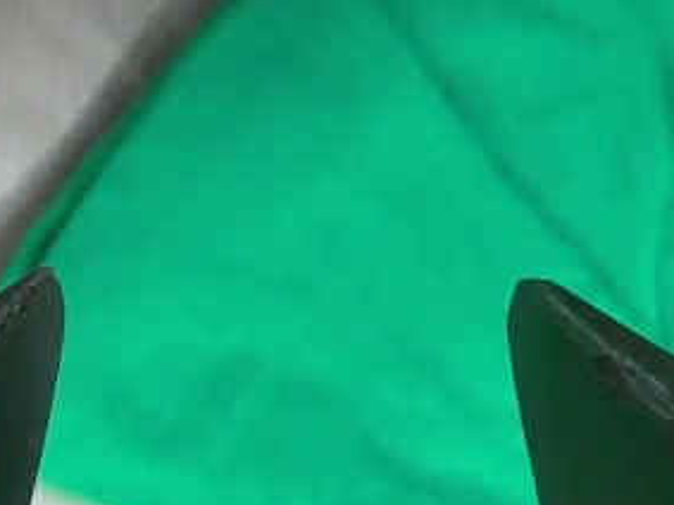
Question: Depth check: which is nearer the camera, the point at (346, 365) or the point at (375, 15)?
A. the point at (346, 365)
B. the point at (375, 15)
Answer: B

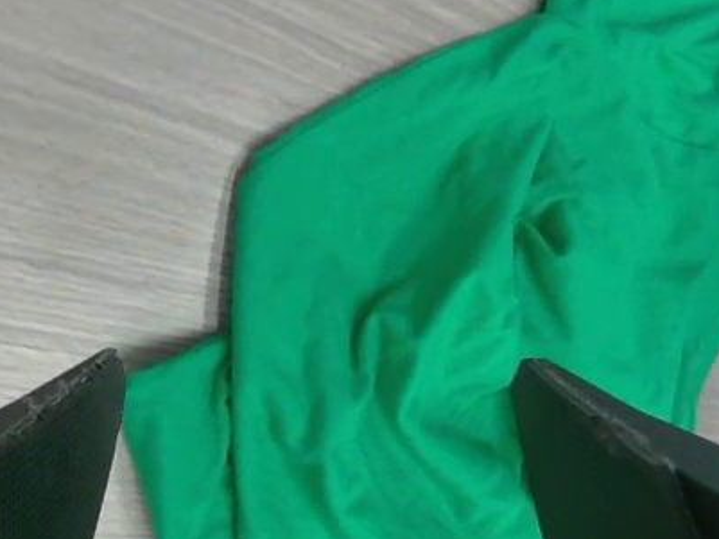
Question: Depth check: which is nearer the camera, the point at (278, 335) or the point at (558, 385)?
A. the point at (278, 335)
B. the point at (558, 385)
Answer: B

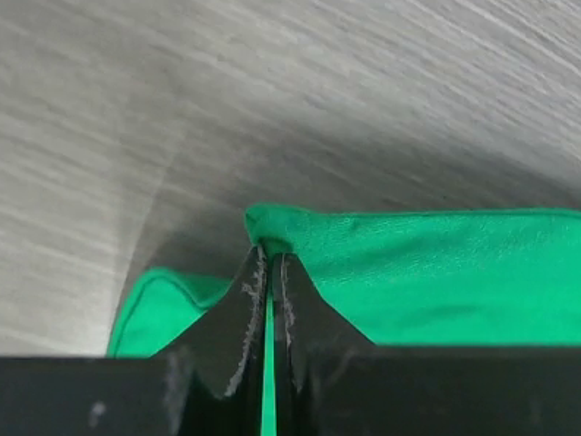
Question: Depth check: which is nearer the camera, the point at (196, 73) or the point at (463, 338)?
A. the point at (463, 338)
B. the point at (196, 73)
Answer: B

